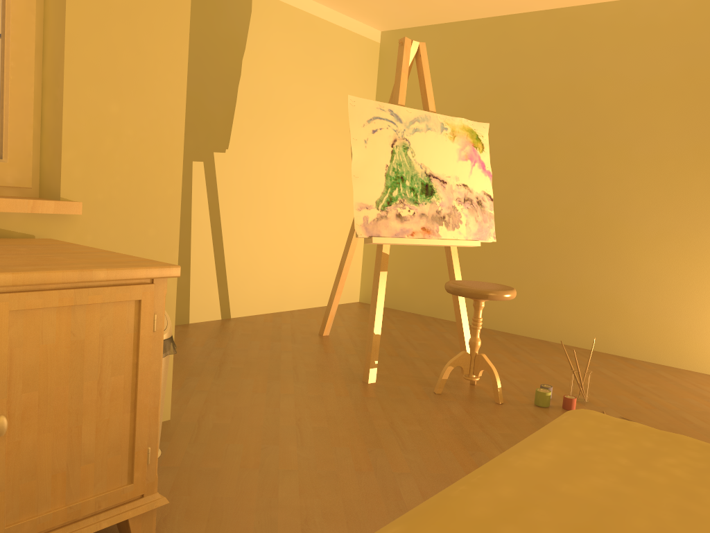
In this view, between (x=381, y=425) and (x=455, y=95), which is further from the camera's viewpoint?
(x=455, y=95)

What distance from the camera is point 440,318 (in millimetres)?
5109

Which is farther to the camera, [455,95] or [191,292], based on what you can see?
[455,95]

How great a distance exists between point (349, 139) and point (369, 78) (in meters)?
0.59

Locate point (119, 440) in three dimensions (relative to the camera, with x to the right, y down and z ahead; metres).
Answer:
(-0.57, 0.42, 1.48)

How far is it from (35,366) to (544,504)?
41.2 inches

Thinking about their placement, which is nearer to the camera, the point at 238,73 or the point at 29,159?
the point at 29,159

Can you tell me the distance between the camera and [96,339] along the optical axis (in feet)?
4.58

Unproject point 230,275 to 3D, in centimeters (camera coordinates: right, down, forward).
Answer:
(-89, 7, 440)

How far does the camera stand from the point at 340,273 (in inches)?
156

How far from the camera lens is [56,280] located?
1.29 metres

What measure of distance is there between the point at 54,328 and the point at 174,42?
1.31 meters

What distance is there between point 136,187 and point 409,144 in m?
1.61

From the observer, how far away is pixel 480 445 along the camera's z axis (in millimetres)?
2413

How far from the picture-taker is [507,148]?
185 inches

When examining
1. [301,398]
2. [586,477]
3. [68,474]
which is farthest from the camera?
[301,398]

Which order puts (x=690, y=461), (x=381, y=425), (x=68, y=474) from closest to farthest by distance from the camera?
(x=690, y=461), (x=68, y=474), (x=381, y=425)

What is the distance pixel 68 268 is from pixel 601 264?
3778 millimetres

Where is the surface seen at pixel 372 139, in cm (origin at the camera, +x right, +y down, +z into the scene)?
(9, -65, 317)

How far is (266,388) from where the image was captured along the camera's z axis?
2.90 metres

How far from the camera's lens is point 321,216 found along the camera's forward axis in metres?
5.08

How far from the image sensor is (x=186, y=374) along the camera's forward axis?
3031 mm

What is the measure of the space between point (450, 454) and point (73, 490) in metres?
1.36
